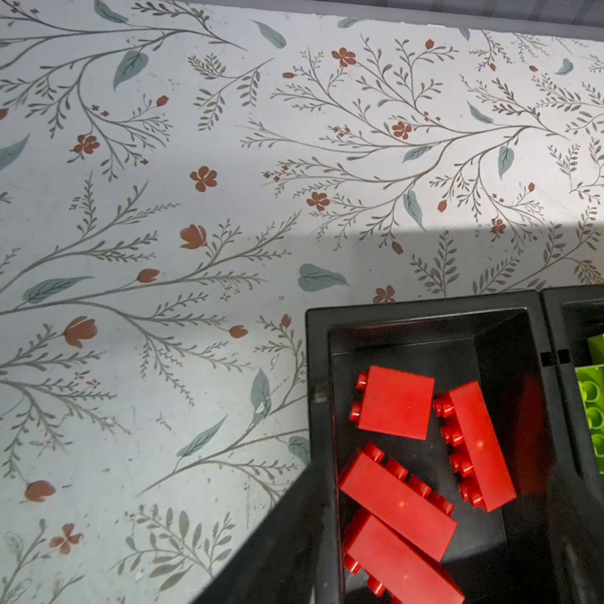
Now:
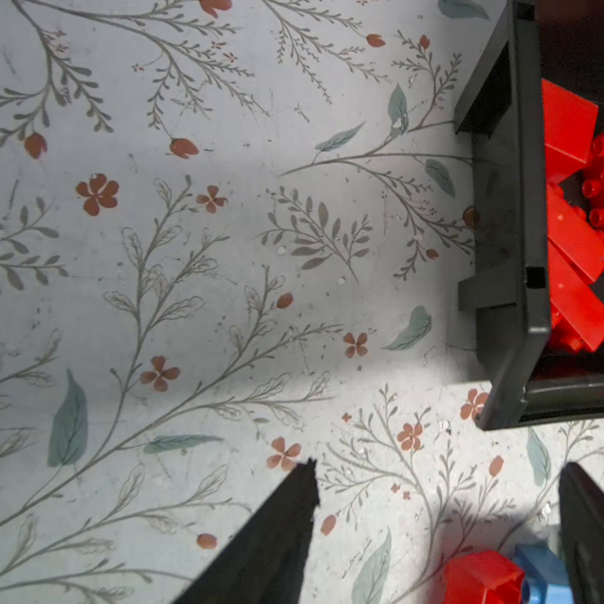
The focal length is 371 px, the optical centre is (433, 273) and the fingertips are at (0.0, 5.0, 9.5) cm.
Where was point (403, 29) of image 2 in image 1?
[265, 314]
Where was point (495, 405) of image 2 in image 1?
out of view
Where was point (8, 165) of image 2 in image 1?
out of view
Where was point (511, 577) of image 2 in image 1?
out of view
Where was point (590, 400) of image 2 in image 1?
out of view
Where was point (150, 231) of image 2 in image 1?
out of view
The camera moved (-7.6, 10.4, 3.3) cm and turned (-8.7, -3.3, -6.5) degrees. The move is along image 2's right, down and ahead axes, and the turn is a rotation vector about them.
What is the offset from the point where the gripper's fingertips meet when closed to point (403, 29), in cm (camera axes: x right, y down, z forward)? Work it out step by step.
Same point in image 1: (265, 314)
Lens distortion: small, but non-square pixels can throw off triangulation
Estimated depth ≈ 20.7 cm
Right of the camera ≈ -1.7 cm
Down from the camera ≈ -12.7 cm
From the fingertips = (right, down, depth) - fingertips = (-1.7, -12.7, 20.7) - (0.0, 5.0, 9.5) = (-1.7, -17.7, 11.2) cm
Between the fingers? no
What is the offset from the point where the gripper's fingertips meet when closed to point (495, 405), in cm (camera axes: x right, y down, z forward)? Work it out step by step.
Same point in image 1: out of view, so can't triangulate
Estimated depth ≈ 14.4 cm
Right of the camera ≈ 2.4 cm
Down from the camera ≈ 4.8 cm
From the fingertips = (right, down, depth) - fingertips = (2.4, 4.8, 14.4) - (0.0, 5.0, 9.5) = (2.4, -0.2, 4.9) cm
Between the fingers? no
